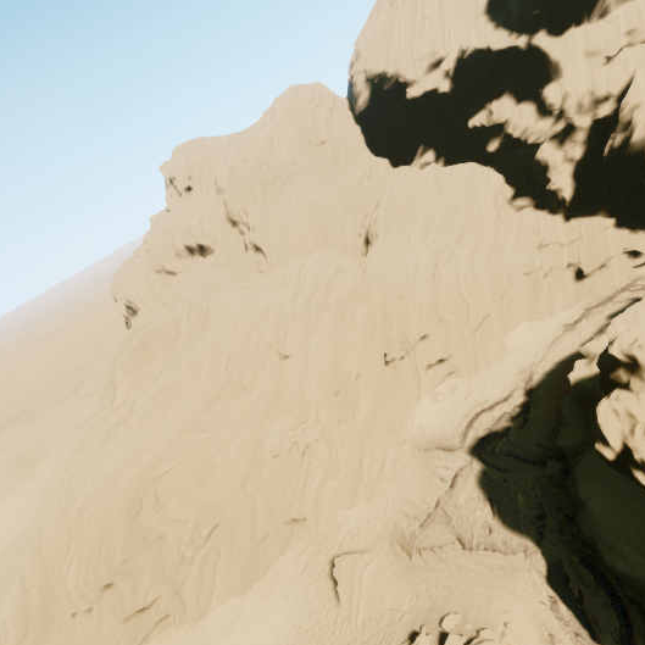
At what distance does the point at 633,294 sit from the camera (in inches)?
1239

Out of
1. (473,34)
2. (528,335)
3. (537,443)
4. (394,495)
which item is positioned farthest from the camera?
(473,34)

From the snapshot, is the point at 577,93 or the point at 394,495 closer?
the point at 394,495

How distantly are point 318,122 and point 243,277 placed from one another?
905 inches

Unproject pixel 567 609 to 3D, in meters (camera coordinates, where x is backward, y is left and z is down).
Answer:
(-18.24, -11.48, 13.34)

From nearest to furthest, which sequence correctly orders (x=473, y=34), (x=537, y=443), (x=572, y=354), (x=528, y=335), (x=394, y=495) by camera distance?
1. (x=537, y=443)
2. (x=394, y=495)
3. (x=572, y=354)
4. (x=528, y=335)
5. (x=473, y=34)

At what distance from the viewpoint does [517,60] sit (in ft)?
110

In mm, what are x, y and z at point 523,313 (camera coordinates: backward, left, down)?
(-33702, -17990, -813)

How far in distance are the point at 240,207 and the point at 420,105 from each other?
77.6ft

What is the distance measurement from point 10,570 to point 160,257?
3194 centimetres

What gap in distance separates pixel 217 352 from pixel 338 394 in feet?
33.8

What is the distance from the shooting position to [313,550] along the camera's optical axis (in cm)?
2735

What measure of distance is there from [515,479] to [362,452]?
413 inches

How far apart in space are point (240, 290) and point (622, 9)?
129 ft

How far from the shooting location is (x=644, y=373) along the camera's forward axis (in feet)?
46.6

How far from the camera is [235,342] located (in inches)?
1275

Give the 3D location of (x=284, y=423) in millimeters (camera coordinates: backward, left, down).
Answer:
(-29624, 2717, 7419)

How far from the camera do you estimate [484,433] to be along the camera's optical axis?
28.0m

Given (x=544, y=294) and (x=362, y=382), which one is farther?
(x=544, y=294)

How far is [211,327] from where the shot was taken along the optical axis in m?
34.3

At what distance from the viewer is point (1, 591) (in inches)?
1377

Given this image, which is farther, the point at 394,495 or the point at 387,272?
the point at 387,272

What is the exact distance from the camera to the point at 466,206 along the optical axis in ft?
123
